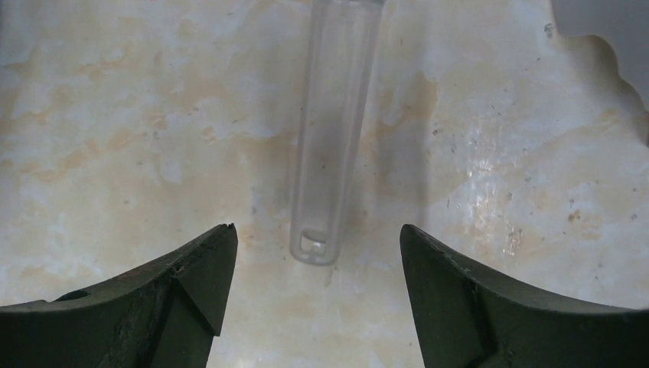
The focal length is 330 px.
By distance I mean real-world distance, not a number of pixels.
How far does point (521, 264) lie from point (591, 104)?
0.253 ft

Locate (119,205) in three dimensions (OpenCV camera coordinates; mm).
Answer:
(-120, 11, 192)

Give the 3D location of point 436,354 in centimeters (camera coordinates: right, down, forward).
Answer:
(3.6, 5.3, 10.4)

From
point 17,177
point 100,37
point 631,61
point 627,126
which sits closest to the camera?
point 631,61

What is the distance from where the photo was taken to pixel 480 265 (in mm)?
101

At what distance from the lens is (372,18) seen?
149mm

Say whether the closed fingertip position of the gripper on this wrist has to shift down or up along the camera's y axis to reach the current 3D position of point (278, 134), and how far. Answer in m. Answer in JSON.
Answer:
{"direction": "up", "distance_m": 0.046}

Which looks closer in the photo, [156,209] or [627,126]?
[627,126]

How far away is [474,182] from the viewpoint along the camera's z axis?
155 millimetres

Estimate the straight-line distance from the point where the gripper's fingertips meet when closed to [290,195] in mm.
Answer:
31

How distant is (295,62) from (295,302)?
127 millimetres

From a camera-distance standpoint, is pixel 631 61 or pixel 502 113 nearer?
pixel 631 61

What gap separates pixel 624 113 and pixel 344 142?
12.0cm

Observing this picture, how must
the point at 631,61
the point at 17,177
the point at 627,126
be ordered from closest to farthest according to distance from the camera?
the point at 631,61 < the point at 627,126 < the point at 17,177

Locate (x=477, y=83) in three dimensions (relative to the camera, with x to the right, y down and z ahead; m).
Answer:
(0.068, -0.045, 0.146)

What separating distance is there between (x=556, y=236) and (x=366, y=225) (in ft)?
0.291

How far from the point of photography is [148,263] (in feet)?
0.329

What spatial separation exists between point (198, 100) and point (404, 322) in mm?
159

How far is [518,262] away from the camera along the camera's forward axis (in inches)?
6.25

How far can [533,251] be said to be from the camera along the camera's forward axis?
0.513 ft

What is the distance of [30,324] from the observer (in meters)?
0.046

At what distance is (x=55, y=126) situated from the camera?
0.620 ft

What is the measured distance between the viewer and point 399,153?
15.9 centimetres

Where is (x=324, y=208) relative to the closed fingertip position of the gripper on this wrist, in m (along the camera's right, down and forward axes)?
(0.004, -0.009, 0.022)

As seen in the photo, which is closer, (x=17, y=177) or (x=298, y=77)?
(x=298, y=77)

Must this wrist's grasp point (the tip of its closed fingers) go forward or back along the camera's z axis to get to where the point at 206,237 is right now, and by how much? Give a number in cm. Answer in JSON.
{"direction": "back", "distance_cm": 2.4}

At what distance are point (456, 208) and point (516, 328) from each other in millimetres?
101
